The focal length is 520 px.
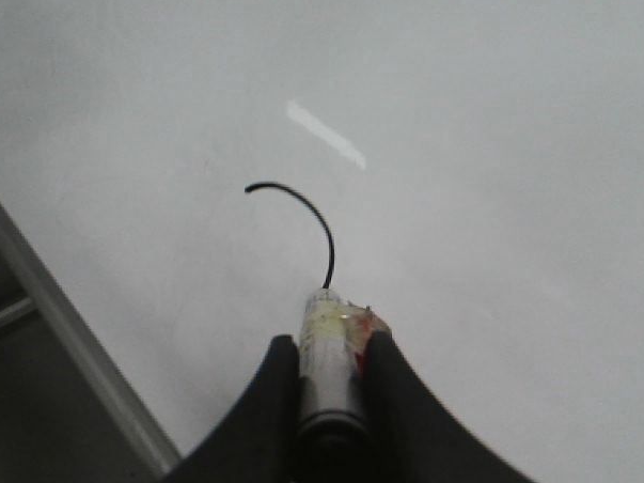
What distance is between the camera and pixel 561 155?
17.6cm

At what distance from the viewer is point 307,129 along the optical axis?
228 millimetres

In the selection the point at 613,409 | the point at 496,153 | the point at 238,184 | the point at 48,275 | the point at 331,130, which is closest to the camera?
the point at 613,409

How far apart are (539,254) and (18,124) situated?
32.5cm

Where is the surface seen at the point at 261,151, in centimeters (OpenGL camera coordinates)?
(-2.8, 4.2, -24.0)

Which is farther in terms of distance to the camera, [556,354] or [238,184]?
[238,184]

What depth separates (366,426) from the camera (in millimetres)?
86

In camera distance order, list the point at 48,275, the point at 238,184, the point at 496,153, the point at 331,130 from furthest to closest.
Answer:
the point at 48,275, the point at 238,184, the point at 331,130, the point at 496,153

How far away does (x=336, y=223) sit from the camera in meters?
0.218

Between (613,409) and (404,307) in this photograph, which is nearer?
(613,409)

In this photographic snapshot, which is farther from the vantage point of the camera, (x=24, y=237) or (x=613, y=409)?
(x=24, y=237)

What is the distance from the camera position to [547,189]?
0.583 ft

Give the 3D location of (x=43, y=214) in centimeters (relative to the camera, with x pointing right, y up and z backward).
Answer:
(-16.8, 1.7, -32.2)

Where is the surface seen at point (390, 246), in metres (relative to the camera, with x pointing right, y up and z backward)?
(0.027, -0.002, -0.205)

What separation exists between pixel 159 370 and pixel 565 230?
0.651ft

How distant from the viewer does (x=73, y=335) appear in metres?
0.298

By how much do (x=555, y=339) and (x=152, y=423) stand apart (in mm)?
194

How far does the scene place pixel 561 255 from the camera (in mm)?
175

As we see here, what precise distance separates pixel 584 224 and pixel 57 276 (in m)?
0.279

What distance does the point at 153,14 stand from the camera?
0.284m

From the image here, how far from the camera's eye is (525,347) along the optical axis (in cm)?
17.9

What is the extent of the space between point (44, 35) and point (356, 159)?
243 mm
